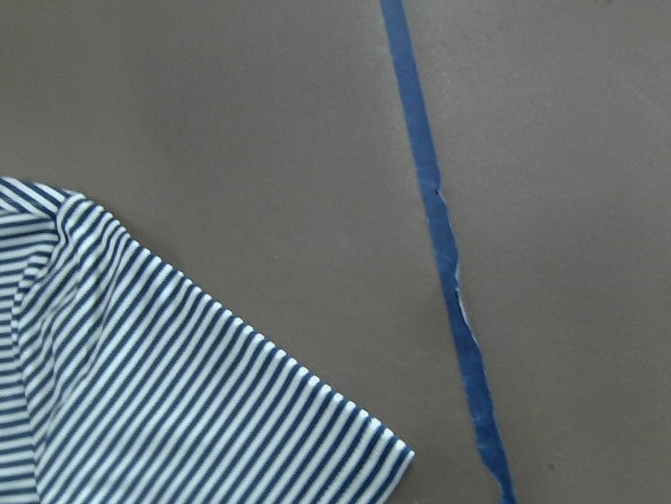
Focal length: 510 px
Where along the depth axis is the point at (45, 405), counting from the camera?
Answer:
~24 centimetres.
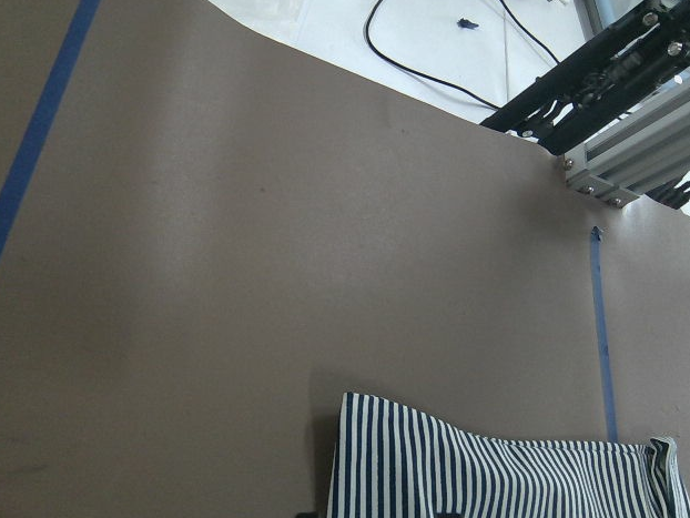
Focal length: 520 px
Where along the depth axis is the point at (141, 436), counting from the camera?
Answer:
~24 centimetres.
